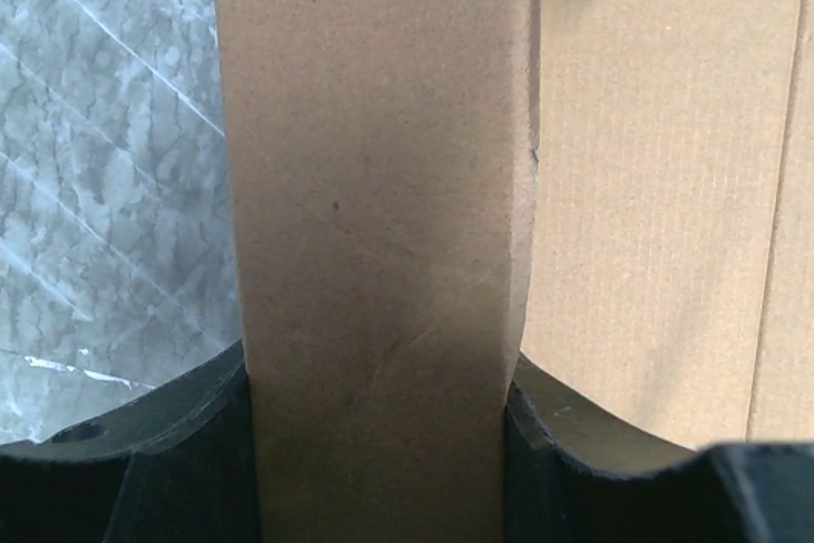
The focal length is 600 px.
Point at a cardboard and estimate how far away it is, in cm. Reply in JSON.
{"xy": [377, 11], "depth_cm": 8.1}
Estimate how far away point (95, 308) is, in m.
0.257
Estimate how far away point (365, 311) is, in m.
0.092
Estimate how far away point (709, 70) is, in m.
0.185
